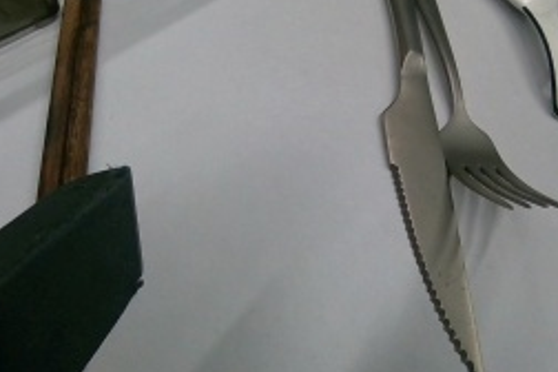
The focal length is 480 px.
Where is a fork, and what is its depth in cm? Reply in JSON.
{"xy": [479, 169], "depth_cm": 17.3}
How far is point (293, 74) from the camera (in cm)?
19.5
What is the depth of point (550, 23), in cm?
22.7
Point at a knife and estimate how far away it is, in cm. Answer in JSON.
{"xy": [410, 125], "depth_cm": 18.3}
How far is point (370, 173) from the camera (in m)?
0.168
